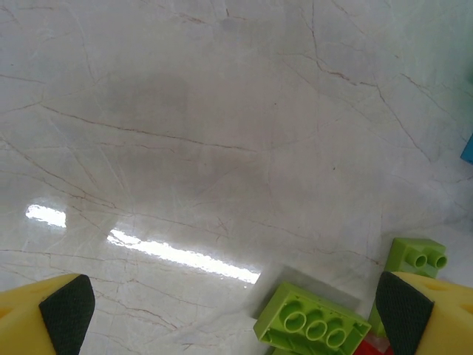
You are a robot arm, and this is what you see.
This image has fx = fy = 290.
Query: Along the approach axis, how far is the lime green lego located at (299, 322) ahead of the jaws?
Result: around 4 cm
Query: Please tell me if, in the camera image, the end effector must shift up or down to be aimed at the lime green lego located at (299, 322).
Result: down
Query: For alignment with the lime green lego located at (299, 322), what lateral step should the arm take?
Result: right by 4 cm
